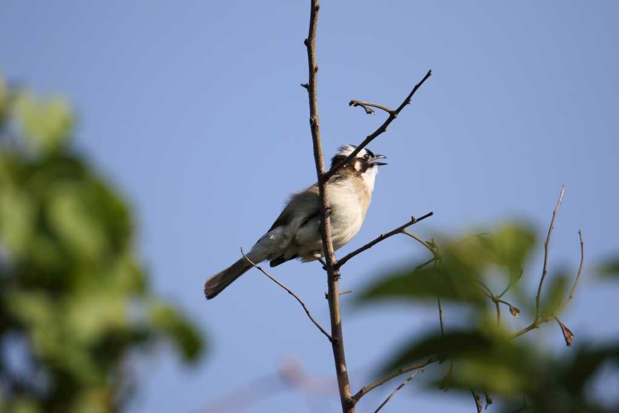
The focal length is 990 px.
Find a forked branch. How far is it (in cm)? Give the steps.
Position in the image: (379, 129)
Opposite edges: (323, 180), (429, 70)
Span in pixels = sqrt((429 - 323)**2 + (180 - 70)**2) = 153 px
Physical span ~ 12.0 cm
Depth = focal length * physical span / span in pixels = 990 * 12.0 / 153 = 77.6 cm
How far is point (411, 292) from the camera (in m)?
0.388
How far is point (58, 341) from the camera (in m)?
0.356
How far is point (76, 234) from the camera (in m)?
0.354
